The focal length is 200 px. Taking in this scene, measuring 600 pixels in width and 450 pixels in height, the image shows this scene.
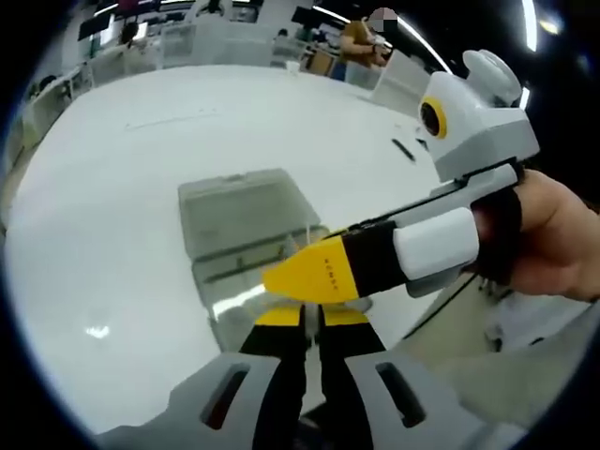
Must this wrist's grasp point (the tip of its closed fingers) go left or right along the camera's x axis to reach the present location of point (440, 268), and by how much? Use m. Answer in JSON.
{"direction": "right", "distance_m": 0.049}

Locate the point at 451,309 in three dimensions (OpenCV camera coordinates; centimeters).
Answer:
(119.5, 76.5, 121.6)

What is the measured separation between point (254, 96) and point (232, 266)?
0.546 m

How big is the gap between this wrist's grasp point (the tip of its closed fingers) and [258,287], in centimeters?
11.5

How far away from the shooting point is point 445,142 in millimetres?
97

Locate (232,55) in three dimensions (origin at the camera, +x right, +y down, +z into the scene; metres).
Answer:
(-0.401, -0.862, 0.736)

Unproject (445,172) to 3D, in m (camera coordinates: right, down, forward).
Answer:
(0.099, -0.033, 0.117)

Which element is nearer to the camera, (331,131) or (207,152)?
(207,152)

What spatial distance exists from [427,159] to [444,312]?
1252 mm

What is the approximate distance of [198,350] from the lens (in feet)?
0.496

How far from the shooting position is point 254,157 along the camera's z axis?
34.8 cm

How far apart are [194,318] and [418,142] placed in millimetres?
1055

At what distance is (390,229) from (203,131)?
16.55 inches

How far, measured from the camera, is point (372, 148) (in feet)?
1.783

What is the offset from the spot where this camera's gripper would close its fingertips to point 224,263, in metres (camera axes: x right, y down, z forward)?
(-0.088, -0.001, 0.073)

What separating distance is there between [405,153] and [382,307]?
0.567 metres

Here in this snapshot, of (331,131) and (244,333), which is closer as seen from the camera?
(244,333)

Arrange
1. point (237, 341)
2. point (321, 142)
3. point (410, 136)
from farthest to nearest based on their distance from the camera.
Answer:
point (410, 136) → point (321, 142) → point (237, 341)

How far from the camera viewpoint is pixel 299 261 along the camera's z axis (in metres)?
0.080

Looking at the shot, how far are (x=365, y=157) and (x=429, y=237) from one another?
475 mm

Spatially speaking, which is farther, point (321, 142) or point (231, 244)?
point (321, 142)

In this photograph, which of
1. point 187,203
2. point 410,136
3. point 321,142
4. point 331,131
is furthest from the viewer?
point 410,136

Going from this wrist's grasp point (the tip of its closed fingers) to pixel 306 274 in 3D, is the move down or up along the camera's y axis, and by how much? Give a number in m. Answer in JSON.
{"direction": "up", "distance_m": 0.028}

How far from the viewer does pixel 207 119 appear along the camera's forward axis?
0.379m

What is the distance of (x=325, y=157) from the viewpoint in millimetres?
422

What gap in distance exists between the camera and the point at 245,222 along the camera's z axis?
0.809 feet

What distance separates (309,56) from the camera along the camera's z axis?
9.960 ft
